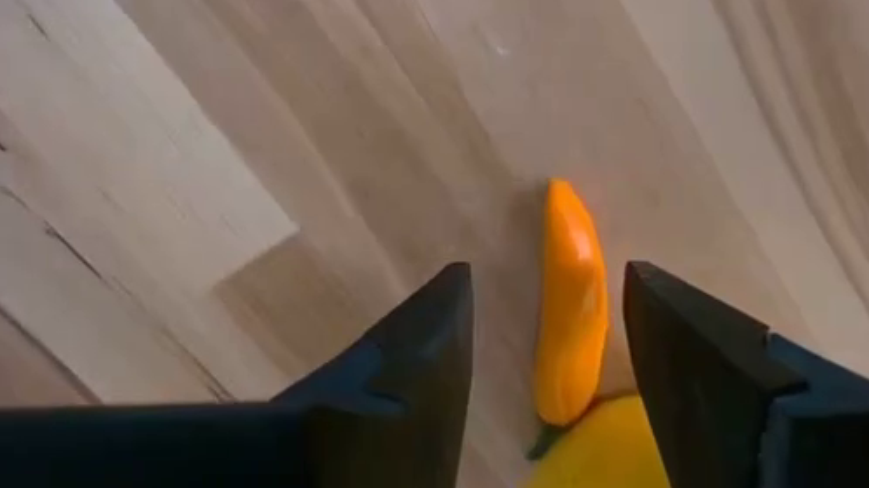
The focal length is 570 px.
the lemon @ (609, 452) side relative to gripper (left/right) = right
